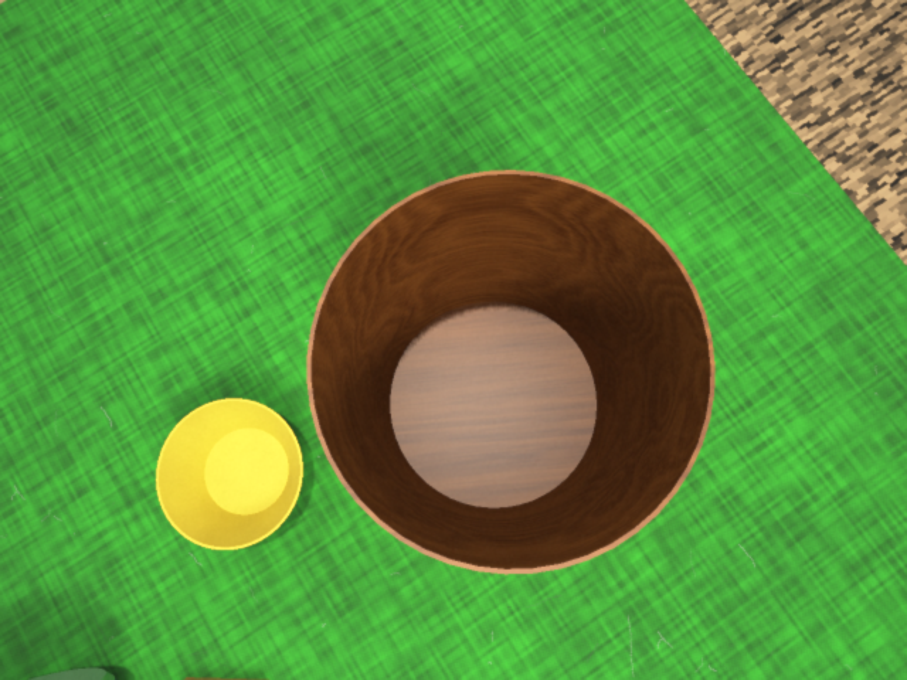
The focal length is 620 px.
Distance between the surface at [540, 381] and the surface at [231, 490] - 7.5 in
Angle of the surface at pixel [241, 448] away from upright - 90 degrees
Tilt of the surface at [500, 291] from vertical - 1 degree
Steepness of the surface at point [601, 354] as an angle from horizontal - 89 degrees
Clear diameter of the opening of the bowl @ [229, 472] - 3.1 in
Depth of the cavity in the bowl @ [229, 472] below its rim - 1.0 in
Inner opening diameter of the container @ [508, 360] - 5.0 in
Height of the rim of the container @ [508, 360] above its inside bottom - 6.7 in
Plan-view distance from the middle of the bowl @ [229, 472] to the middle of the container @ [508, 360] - 5.9 in
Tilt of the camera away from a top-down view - 10 degrees
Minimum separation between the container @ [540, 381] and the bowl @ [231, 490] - 1.8 in
